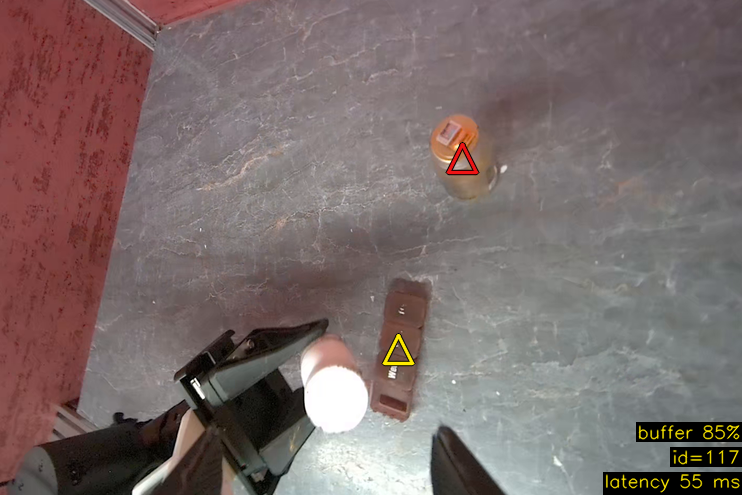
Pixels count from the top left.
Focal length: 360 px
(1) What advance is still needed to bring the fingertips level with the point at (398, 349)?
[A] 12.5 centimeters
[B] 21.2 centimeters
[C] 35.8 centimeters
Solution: [B] 21.2 centimeters
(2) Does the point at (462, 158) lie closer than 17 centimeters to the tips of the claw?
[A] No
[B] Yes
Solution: [A] No
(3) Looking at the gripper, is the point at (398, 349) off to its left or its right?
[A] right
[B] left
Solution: [A] right
